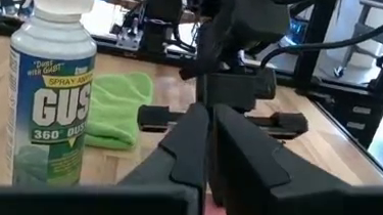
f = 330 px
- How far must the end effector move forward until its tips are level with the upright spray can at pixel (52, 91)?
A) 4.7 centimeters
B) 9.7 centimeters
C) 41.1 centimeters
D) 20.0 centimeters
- B
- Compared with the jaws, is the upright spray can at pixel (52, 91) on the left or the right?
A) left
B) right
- A
